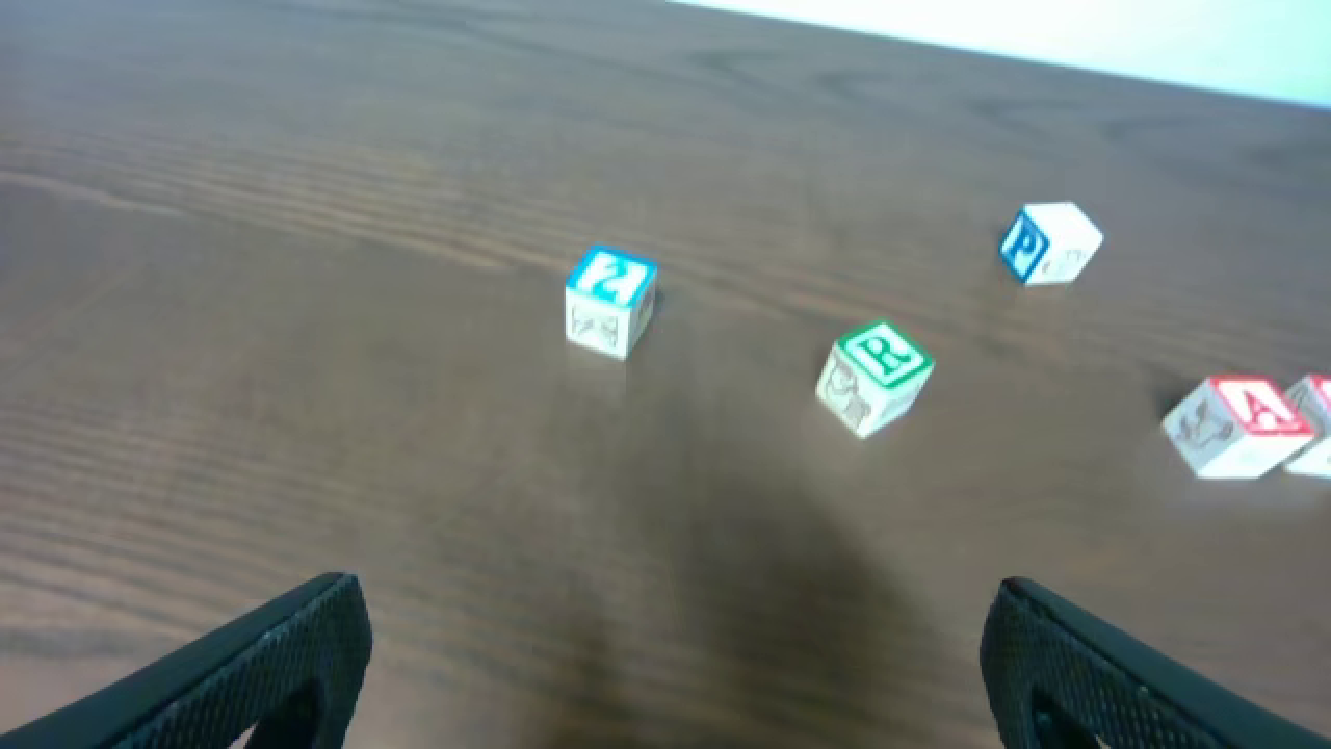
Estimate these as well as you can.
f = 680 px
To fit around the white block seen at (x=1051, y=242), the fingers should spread 1.8 in.
